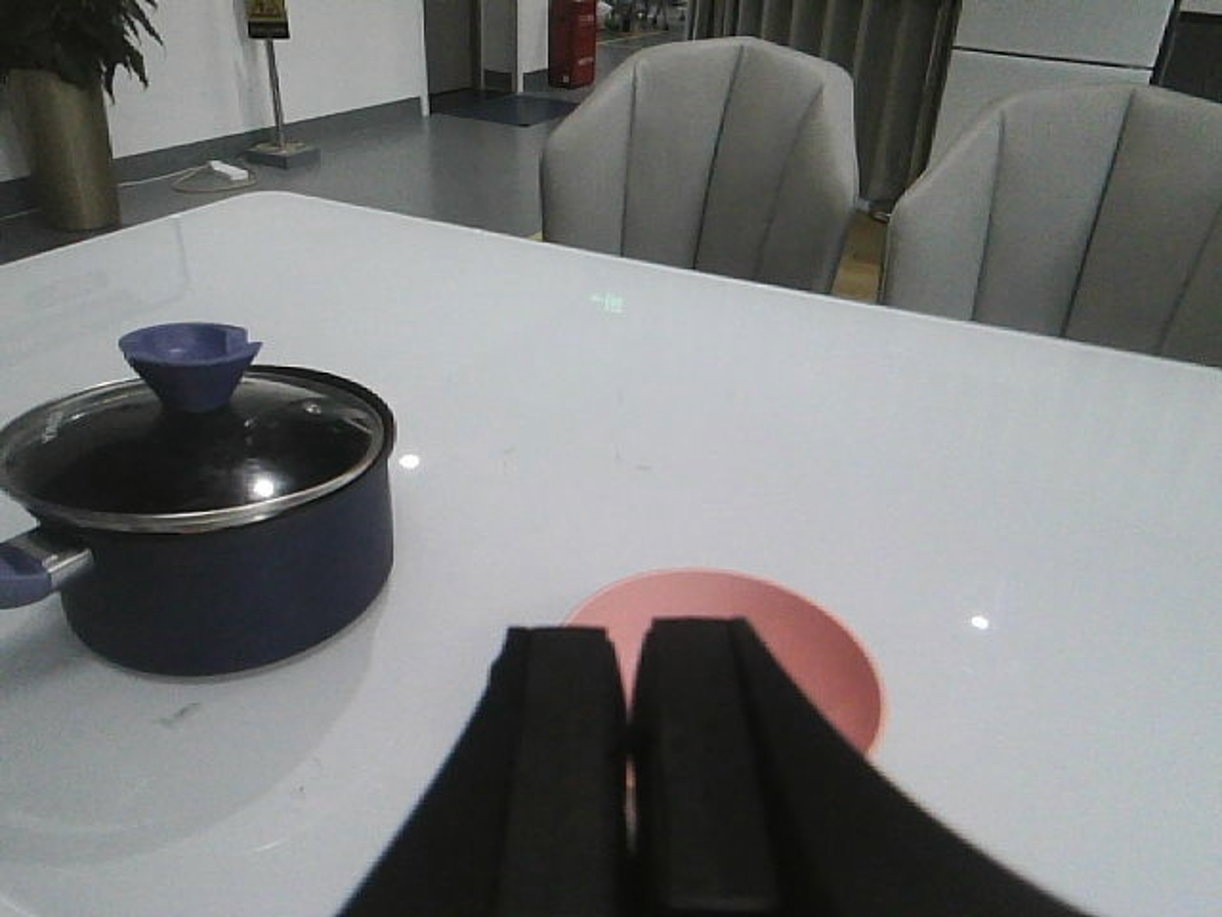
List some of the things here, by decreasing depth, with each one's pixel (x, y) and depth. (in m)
grey upholstered chair: [736, 157]; 1.359 m
grey upholstered chair: [1083, 213]; 1.177 m
pink plate: [816, 650]; 0.427 m
dark blue cooking pot: [209, 512]; 0.400 m

